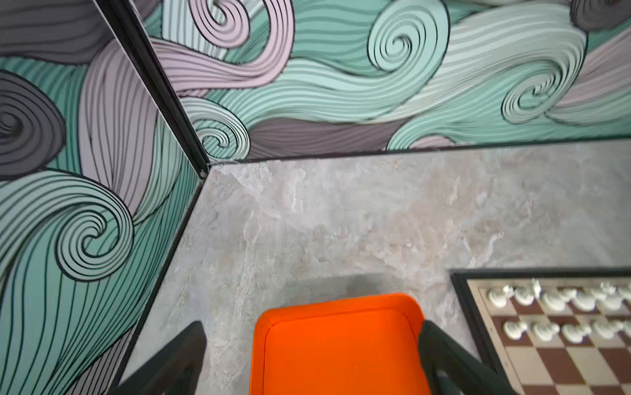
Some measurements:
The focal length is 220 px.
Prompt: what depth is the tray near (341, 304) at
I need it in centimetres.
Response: Roughly 25.4 cm

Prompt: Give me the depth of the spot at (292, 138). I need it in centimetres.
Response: Roughly 51.5 cm

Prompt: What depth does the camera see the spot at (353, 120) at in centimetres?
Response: Roughly 48.5 cm

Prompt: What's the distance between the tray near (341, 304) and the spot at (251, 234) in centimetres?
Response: Roughly 20.3 cm

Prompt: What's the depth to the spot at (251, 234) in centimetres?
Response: Roughly 39.1 cm

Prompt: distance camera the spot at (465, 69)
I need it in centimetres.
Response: Roughly 41.7 cm

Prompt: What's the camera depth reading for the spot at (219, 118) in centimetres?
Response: Roughly 48.2 cm

